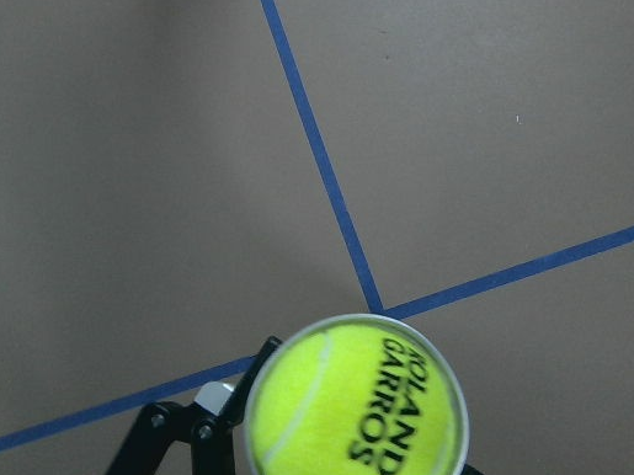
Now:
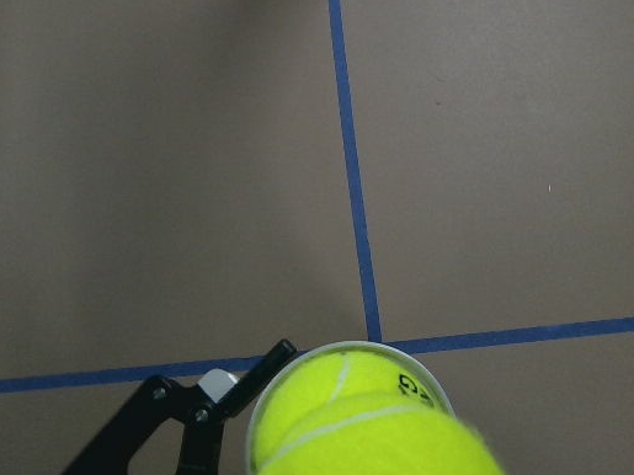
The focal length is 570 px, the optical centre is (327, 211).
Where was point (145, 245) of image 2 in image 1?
[123, 267]
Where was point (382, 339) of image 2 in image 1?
[383, 306]
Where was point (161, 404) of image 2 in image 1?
[162, 430]
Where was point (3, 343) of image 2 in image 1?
[2, 398]
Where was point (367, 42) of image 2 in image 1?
[302, 9]
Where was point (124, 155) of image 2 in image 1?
[80, 180]
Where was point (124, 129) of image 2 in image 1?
[74, 154]
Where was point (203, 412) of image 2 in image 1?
[206, 428]
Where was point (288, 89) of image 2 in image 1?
[232, 75]
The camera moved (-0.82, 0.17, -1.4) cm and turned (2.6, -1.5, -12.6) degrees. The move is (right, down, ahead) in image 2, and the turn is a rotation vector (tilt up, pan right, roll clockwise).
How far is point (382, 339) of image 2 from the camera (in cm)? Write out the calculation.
Same point in image 1: (383, 306)
Lens distortion: small
With the camera's turn undone = (383, 306) rotated by (-2.6, 1.5, 12.6) degrees = (373, 345)
Shift in x = 373 - 382 = -9 px, too small to triangulate
Depth by eye ≈ 41.7 cm
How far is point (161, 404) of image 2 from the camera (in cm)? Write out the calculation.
Same point in image 1: (162, 430)
Lens distortion: small
With the camera's turn undone = (162, 430) rotated by (-2.6, 1.5, 12.6) degrees = (128, 418)
Shift in x = 128 - 161 = -33 px
Pixels from centre = 128 - 327 = -199 px
Depth = (focal length × move right - pixels from centre × move ahead) / shift = (570 × (-0.82) - (-199) × (-1.4)) / (-33) = (-467.4 - 278.6) / (-33) = -746 / (-33) = 22.6 cm
